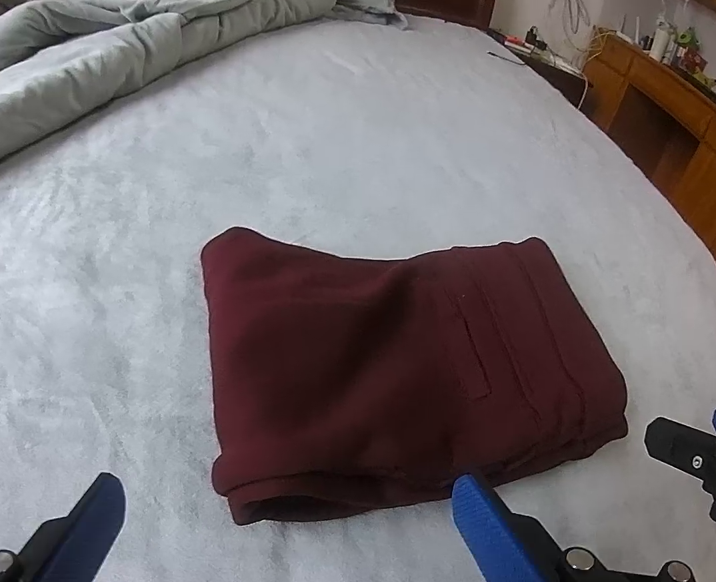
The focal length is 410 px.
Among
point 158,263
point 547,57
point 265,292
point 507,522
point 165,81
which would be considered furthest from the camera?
point 547,57

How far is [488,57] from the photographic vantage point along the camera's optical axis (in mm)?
1121

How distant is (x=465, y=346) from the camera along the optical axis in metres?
0.26

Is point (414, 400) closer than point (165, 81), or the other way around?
point (414, 400)

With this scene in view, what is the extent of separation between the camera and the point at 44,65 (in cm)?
49.5

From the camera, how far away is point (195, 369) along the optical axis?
0.920ft

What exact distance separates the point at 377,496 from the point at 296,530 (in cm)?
5.6

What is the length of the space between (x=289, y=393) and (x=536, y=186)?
0.53 metres

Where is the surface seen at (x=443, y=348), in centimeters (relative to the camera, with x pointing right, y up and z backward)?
(5.4, -3.5, -25.6)

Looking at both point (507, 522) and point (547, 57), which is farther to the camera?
point (547, 57)

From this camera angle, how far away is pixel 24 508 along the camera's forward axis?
0.571ft

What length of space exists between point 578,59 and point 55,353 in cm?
244.7

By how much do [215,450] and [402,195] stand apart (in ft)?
1.18

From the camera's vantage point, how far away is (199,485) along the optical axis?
220 millimetres

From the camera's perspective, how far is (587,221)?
53.7 cm

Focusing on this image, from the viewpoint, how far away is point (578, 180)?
0.63 m

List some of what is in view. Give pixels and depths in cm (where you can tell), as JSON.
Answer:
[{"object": "pale grey bed sheet", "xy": [88, 337], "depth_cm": 27.8}, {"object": "cluttered desk", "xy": [701, 123]}, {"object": "rumpled grey duvet", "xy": [75, 63], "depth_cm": 50.2}]

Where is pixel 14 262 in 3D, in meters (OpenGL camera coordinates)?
(-0.346, 0.046, -0.318)
